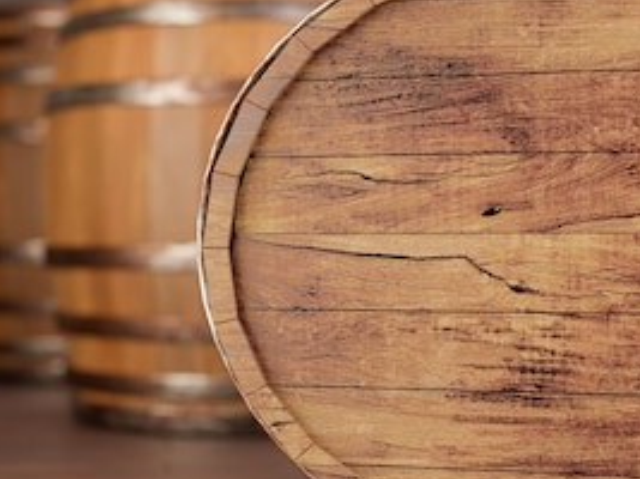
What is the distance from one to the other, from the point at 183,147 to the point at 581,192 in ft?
3.84

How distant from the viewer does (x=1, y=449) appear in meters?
2.49

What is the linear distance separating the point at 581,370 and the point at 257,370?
1.09ft

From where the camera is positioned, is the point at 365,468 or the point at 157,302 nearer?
the point at 365,468

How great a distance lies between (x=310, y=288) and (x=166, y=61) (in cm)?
111

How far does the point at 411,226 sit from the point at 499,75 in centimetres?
18

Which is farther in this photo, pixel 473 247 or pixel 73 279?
pixel 73 279

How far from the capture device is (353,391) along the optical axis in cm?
157

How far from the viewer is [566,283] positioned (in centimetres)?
153

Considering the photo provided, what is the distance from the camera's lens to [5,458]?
239 cm

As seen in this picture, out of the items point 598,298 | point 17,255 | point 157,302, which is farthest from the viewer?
point 17,255

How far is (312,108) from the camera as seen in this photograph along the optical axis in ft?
5.22

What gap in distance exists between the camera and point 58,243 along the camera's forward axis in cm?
273

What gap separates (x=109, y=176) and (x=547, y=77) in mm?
1254

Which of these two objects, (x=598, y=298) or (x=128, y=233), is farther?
(x=128, y=233)

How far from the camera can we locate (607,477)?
152 centimetres

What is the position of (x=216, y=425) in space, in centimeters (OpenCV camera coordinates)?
(-18, 33, 263)

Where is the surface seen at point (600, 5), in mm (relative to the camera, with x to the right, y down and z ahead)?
(280, -235, 1528)

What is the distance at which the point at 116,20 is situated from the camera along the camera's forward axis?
2.67m

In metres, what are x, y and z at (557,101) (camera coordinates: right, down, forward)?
(0.24, -0.14, 1.54)

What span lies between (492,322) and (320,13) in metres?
0.37

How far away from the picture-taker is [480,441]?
5.06 feet

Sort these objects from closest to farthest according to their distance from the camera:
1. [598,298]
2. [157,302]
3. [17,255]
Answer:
[598,298] → [157,302] → [17,255]
